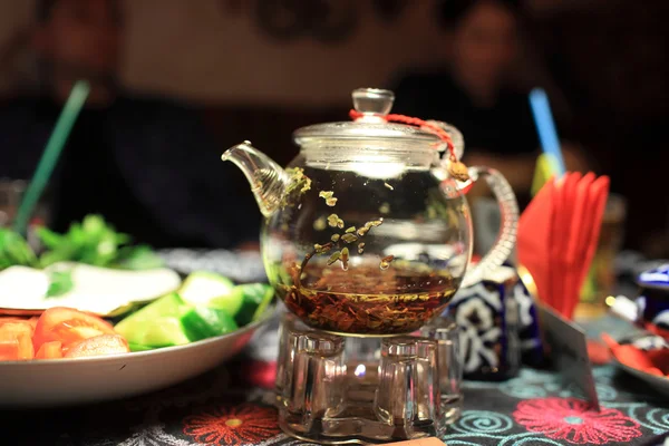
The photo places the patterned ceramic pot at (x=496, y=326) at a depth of 64.6 cm.
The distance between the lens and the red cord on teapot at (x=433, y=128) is 59.1 cm.
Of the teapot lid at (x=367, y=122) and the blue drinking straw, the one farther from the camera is the blue drinking straw.
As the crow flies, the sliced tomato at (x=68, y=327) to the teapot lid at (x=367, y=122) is 22.6 cm.
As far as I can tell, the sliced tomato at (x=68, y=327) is 55.2 cm from the camera.
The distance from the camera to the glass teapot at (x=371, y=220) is 55.5 cm.
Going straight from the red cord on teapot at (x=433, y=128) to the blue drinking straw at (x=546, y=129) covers 27.5 cm.
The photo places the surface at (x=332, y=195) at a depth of 56.4 cm.
